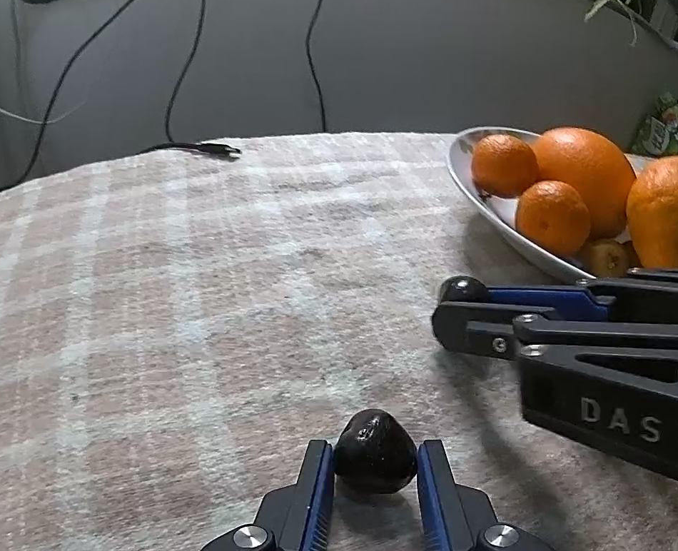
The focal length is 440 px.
1. From the camera, how far is pixel (386, 166)?
That's 11.3 in.
2. From the camera, how far is pixel (233, 520)?
That's 4.3 in.
3. From the camera, how far is pixel (104, 56)?
That's 16.1 in.
4. From the camera, how far is pixel (74, 92)?
That's 16.5 in.
5. From the camera, how far is pixel (609, 143)?
That's 8.5 in.
6. From the camera, how far is pixel (662, 31)?
That's 58.0 in.
7. What depth does the camera see pixel (113, 300) at?
6.8 in.
8. How far apart, point to point, are pixel (662, 31) and pixel (104, 56)?
Estimated: 91.3 in.
